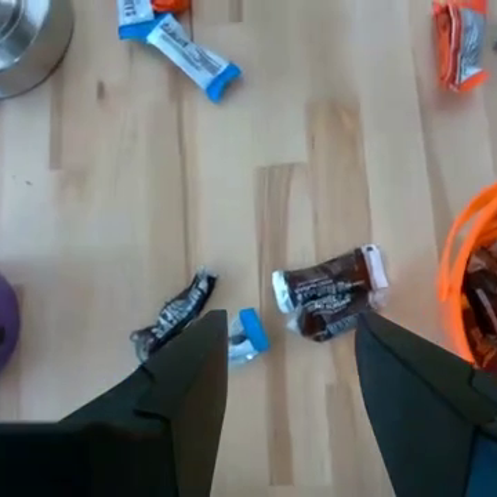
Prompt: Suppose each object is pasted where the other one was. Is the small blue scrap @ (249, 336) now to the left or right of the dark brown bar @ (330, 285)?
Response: right

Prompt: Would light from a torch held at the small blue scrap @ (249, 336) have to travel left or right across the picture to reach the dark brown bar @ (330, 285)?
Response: right

